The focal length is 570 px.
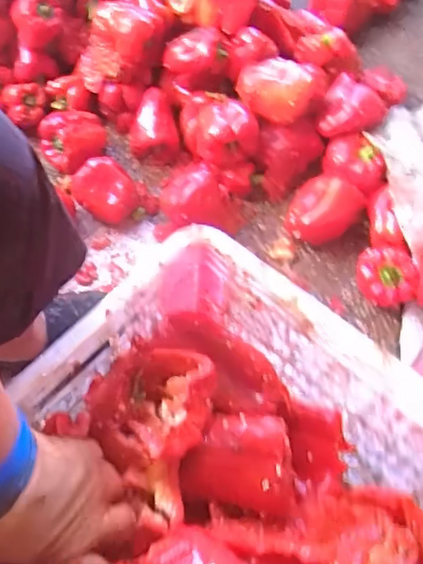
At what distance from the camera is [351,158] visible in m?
0.846

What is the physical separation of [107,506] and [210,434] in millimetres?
110

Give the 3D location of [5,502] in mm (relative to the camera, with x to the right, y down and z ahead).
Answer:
(-148, 156, 416)

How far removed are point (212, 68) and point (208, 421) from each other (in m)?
0.543

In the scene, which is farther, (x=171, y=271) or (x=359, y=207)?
(x=359, y=207)

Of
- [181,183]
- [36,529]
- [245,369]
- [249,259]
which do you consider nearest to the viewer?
[36,529]

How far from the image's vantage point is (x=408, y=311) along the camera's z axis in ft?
2.670

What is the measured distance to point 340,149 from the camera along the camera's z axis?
849 millimetres

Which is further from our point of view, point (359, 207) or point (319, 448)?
point (359, 207)

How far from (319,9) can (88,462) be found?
878 mm

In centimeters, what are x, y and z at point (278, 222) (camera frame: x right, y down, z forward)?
(10.1, -9.3, 88.4)

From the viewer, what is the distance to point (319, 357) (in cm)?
54.4

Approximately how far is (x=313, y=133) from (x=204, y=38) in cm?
22.0

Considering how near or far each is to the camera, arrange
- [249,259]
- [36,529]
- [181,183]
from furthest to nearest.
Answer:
[181,183] > [249,259] > [36,529]

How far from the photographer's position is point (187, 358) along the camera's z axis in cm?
54.9

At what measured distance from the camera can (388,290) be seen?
2.596 ft

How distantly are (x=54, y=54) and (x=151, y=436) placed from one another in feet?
2.263

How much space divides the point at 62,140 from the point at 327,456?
55.6 cm

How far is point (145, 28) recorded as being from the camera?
822mm

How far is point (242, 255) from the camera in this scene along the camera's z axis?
516 mm

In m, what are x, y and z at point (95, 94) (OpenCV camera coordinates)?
(-0.187, -0.305, 0.883)

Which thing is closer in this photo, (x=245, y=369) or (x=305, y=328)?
(x=305, y=328)

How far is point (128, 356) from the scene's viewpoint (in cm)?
56.1
